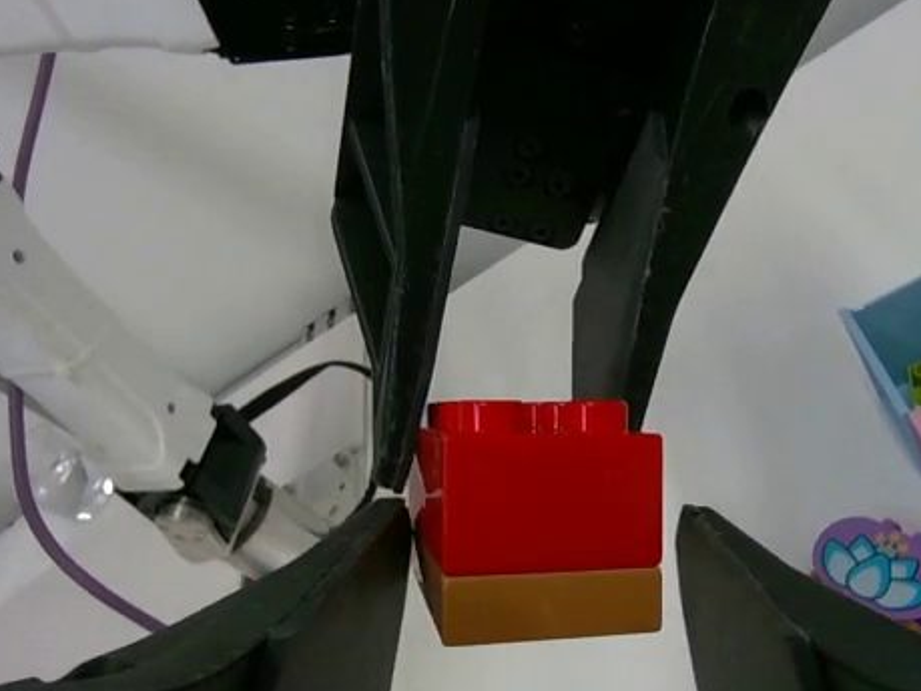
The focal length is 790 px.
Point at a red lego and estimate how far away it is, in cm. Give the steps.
Position in the image: (540, 487)
Edges: (539, 402), (539, 571)
Size in pixels = 571 - 402 = 169 px
Actual size ≈ 2.3 cm
Depth = focal length * actual size / size in pixels = 790 * 2.3 / 169 = 10.8 cm
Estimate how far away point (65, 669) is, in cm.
72.6
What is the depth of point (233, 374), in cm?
91.6
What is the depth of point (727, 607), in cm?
11.1
